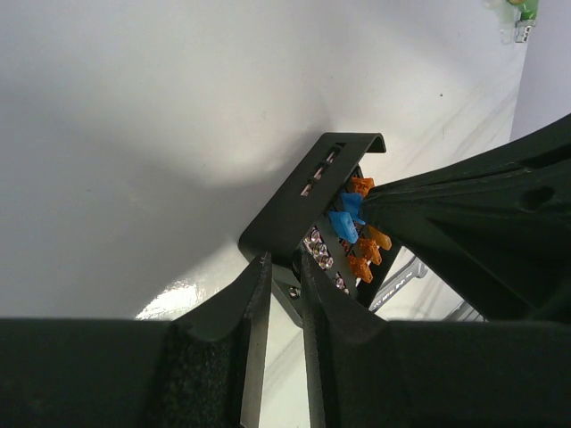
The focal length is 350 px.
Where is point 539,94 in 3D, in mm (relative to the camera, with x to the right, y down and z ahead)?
(432, -207, 588)

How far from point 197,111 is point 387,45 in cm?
15.8

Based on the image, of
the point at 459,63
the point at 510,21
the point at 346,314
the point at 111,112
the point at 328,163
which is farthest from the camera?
the point at 510,21

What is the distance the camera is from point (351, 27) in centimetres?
19.6

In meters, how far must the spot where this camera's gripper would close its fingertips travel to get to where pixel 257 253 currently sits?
0.008

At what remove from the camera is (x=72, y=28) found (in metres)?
0.098

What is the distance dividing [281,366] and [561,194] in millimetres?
164

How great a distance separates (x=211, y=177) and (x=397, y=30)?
18.0 cm

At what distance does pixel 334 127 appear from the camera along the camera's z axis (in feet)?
0.661

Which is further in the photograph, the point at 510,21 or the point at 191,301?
the point at 510,21

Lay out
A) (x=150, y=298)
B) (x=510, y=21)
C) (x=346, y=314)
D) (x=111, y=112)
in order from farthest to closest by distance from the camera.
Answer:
(x=510, y=21)
(x=150, y=298)
(x=111, y=112)
(x=346, y=314)

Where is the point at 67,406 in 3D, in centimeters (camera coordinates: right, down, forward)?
(-1.9, 1.6, 3.0)

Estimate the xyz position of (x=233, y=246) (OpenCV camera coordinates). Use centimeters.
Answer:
(-2.4, 1.4, 15.9)

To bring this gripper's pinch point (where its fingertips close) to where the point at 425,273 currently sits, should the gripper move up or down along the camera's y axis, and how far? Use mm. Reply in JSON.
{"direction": "down", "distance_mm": 42}

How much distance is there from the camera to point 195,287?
0.484 ft

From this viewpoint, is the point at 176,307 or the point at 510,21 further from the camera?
the point at 510,21

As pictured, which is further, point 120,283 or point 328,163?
point 328,163

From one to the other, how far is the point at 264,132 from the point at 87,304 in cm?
9.9

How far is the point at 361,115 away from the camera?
221 mm

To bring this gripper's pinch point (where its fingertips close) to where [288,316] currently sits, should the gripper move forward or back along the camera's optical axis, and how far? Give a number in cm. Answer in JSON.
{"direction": "forward", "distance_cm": 5.2}

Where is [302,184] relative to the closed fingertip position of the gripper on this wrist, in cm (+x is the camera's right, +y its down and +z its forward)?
(1.4, -3.3, 2.0)

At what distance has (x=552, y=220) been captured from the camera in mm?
109

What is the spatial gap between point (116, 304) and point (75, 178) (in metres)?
0.046

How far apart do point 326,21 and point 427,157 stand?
0.610 ft

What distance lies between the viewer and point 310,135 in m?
0.186

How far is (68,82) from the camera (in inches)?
3.90

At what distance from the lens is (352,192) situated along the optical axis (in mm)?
181
